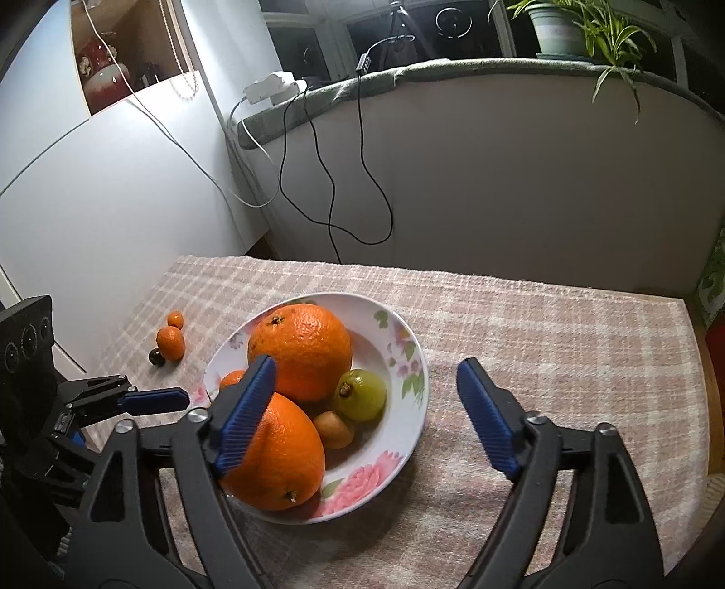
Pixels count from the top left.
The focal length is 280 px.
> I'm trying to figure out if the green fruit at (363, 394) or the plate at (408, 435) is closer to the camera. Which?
The plate is closer.
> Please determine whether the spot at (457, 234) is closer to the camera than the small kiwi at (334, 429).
No.
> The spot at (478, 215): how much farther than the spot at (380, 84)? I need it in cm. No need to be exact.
By about 11 centimetres.
